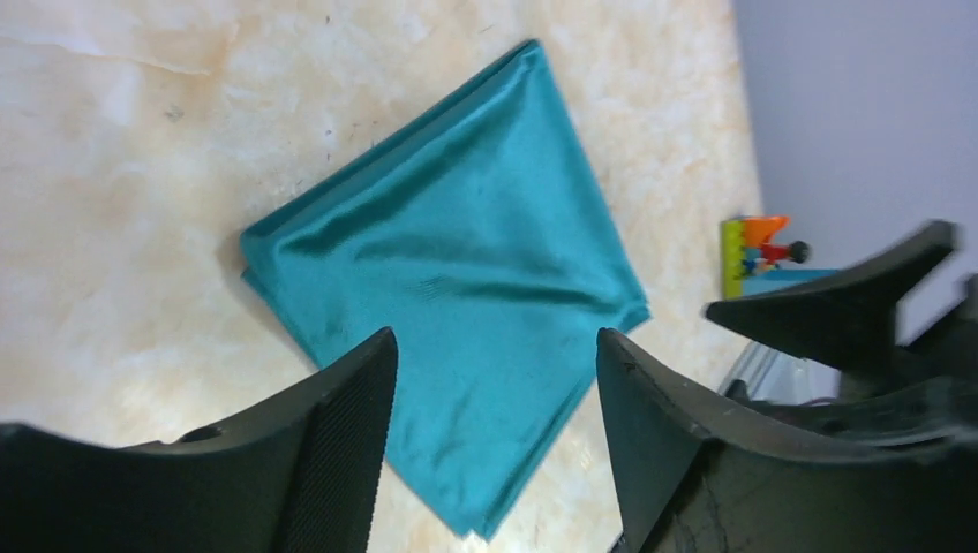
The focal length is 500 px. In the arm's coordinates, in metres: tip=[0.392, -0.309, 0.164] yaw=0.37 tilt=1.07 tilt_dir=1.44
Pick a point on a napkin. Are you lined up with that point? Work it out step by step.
Napkin: pixel (460, 277)
Going straight down, the gripper lands at: (319, 317)
Offset right in the picture ~ 0.089 m
Offset up in the picture ~ 0.021 m
Picture right, in the arm's axes = (cos(yaw), sin(yaw)) = (cos(0.37), sin(0.37)) = (0.932, 0.362)
Picture up, in the arm's axes = (-sin(yaw), cos(yaw)) = (-0.362, 0.932)
Move = offset right * picture right + offset up * picture up = 0.089 * (0.932, 0.362) + 0.021 * (-0.362, 0.932) = (0.075, 0.052) m
Goal = tip + move = (0.392, -0.309) + (0.075, 0.052) = (0.467, -0.257) m
Length of the move = sqrt(0.075**2 + 0.052**2) = 0.091 m
Lined up (within 0.02 m)? 0.091 >= 0.02, so no
